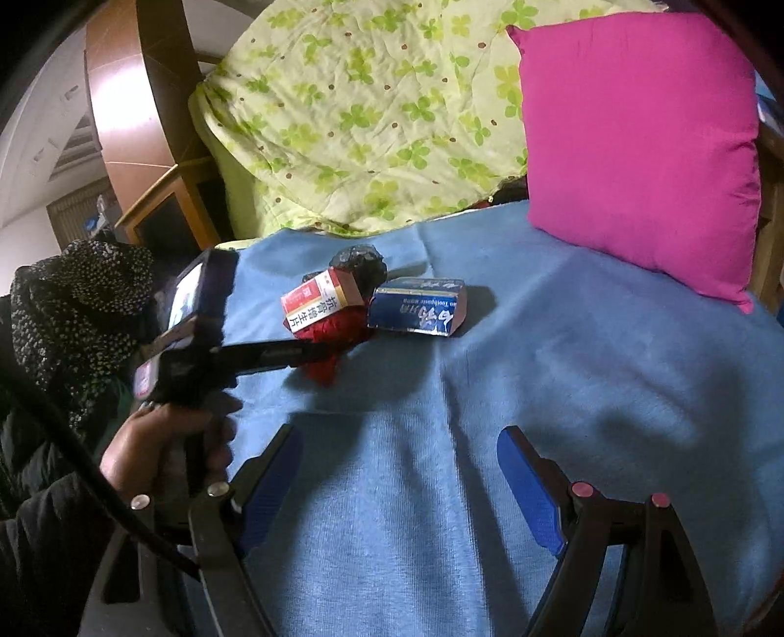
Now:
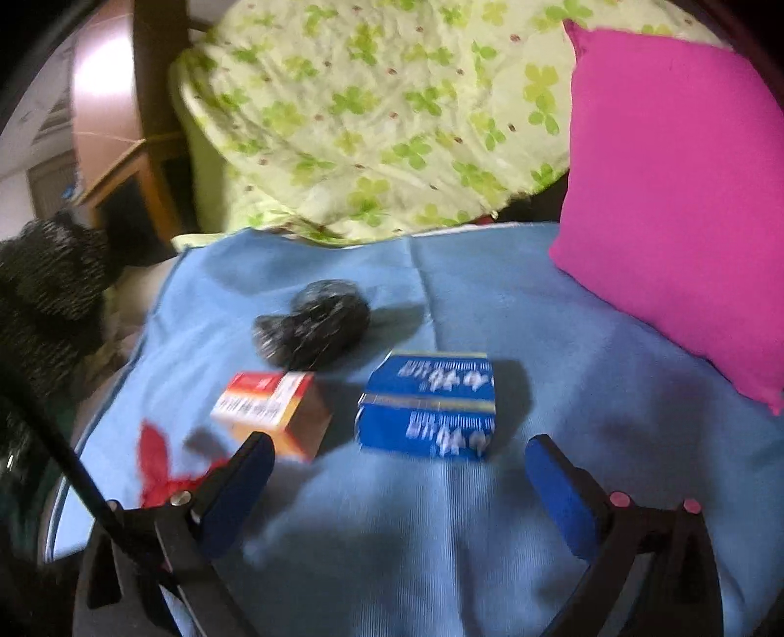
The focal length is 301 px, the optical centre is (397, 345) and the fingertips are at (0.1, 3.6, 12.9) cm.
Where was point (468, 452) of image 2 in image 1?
[438, 322]
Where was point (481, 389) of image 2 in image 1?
[453, 288]
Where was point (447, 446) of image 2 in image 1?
[424, 317]
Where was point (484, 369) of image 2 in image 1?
[458, 282]
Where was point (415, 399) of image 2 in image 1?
[407, 289]
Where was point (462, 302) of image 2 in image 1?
[455, 258]
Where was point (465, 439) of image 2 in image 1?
[436, 313]
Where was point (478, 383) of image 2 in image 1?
[451, 286]
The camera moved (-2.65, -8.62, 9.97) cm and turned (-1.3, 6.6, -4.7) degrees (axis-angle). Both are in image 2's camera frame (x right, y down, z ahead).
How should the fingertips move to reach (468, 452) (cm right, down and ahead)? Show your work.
In image 1: (438, 322)
Lens distortion: small
With the camera's turn undone = (438, 322) rotated by (1.3, -6.6, 4.7) degrees = (405, 317)
Shift in y = 317 - 452 = -135 px
Pixels from centre = 317 - 345 = -28 px
Depth = (focal length × move down - pixels from centre × move ahead) / shift = (301 × (-8.62) - (-28) × 9.97) / (-135) = (-2594.62 - (-279.16)) / (-135) = -2315.46 / (-135) = 17.2 cm
Right of the camera ≈ 4.3 cm
Down from the camera ≈ 6.5 cm
Offset = (right, down, depth) - fingertips = (4.3, 6.5, 17.2) - (0.1, 3.6, 12.9) = (4.2, 2.9, 4.3) cm
Would the fingertips close on that exact spot? no
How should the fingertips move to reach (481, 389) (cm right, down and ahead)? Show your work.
In image 1: (453, 288)
Lens distortion: small
With the camera's turn undone = (453, 288) rotated by (1.3, -6.6, 4.7) degrees = (423, 285)
Shift in y = 285 - 389 = -104 px
Pixels from centre = 285 - 345 = -60 px
Depth = (focal length × move down - pixels from centre × move ahead) / shift = (301 × (-8.62) - (-60) × 9.97) / (-104) = (-2594.62 - (-598.2)) / (-104) = -1996.42 / (-104) = 19.2 cm
Right of the camera ≈ 5.6 cm
Down from the camera ≈ 2.9 cm
Offset = (right, down, depth) - fingertips = (5.6, 2.9, 19.2) - (0.1, 3.6, 12.9) = (5.5, -0.7, 6.3) cm
Would the fingertips close on that exact spot? no
